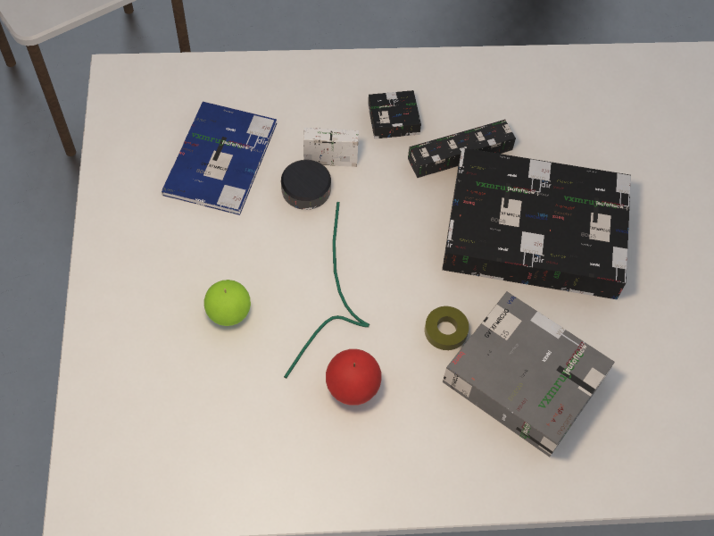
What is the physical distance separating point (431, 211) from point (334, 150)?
196 millimetres

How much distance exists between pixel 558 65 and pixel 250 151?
60.7 cm

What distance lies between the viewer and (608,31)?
2983 millimetres

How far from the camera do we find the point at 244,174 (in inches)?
66.74

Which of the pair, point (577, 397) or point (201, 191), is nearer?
point (577, 397)

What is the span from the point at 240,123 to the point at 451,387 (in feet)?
1.992

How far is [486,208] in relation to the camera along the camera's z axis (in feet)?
5.323

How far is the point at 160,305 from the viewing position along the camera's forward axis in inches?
62.14

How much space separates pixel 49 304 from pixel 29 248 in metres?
0.177

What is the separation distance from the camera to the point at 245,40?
9.579 ft

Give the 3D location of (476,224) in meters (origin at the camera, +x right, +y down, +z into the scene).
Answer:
(0.194, -0.070, 1.606)

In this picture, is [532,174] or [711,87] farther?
[711,87]

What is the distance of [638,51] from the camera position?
1.882m

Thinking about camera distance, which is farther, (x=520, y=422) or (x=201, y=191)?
(x=201, y=191)

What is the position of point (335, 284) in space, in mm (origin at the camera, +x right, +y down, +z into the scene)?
(-36, 27, 1607)

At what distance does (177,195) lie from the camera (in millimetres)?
1670

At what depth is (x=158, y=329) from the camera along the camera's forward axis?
1.557 meters

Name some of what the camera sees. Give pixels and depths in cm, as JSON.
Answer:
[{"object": "book", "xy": [220, 158], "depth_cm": 171.1}]
